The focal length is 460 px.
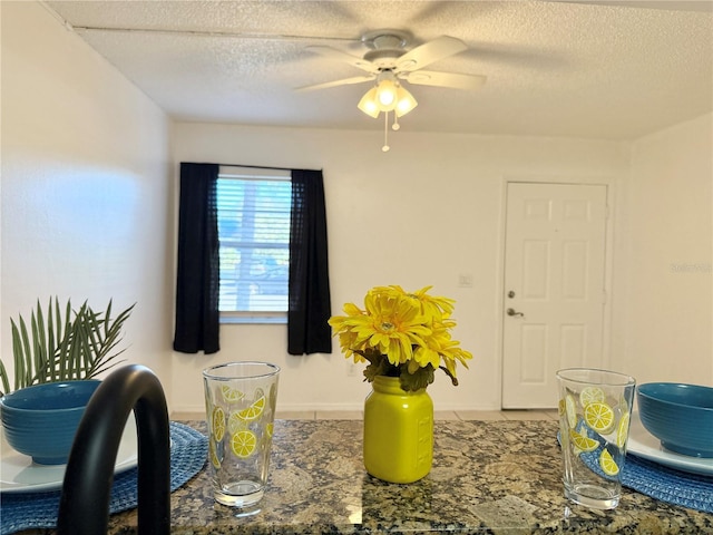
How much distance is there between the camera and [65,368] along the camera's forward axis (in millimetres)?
1200

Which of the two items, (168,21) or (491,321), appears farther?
(491,321)

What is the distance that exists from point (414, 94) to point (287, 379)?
2.47 m

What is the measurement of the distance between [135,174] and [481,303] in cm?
285

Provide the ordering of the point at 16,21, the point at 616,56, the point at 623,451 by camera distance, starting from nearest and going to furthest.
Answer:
the point at 623,451 < the point at 16,21 < the point at 616,56

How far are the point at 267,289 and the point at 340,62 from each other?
2.03 metres

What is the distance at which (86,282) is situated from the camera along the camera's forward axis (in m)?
2.33

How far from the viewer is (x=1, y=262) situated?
1692mm

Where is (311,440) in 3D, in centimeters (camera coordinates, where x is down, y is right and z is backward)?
(36, -9, -97)

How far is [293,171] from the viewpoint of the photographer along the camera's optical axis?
3.81 m

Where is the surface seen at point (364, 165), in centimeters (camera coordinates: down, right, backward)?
(-86, 7, -392)

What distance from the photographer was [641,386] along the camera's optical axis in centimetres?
90

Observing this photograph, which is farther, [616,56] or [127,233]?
[127,233]

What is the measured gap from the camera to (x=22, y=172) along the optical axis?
179 cm

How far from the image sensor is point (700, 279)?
3.21 meters

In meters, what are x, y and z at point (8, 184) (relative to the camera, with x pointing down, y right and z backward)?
(-0.31, -1.28, -1.71)

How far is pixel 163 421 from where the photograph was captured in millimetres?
563

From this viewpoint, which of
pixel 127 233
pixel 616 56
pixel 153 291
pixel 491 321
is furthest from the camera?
pixel 491 321

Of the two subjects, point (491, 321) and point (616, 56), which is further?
point (491, 321)

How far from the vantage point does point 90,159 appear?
2.33 metres

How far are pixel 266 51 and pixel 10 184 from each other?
1.31 meters

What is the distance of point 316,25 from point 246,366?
1.77m

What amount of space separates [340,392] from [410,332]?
338 centimetres
